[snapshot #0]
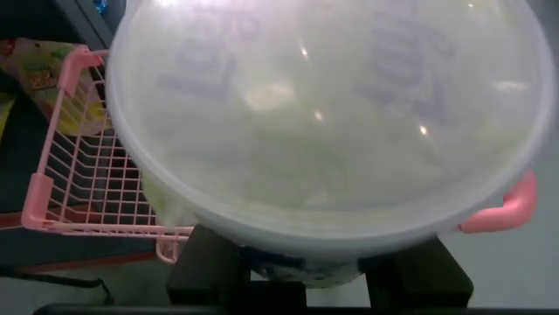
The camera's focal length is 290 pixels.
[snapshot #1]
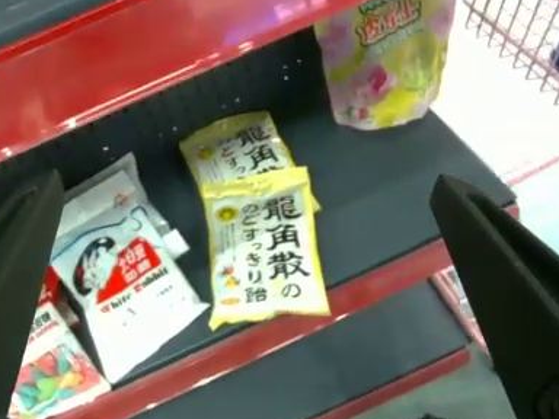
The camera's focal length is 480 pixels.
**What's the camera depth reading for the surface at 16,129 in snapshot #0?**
~65.6 cm

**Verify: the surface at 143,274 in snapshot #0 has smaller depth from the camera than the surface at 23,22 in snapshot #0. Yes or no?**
No

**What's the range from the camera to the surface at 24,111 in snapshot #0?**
~67.3 cm

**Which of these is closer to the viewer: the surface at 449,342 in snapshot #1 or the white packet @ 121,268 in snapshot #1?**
The white packet @ 121,268 in snapshot #1

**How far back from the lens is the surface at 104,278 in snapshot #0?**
~100.7 cm

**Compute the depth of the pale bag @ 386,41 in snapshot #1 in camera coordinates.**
~59.5 cm

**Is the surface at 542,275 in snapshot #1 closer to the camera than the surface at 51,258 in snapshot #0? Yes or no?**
Yes

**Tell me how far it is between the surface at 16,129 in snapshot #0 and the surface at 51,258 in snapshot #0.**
~47.6 cm

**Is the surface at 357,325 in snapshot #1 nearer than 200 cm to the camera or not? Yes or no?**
Yes

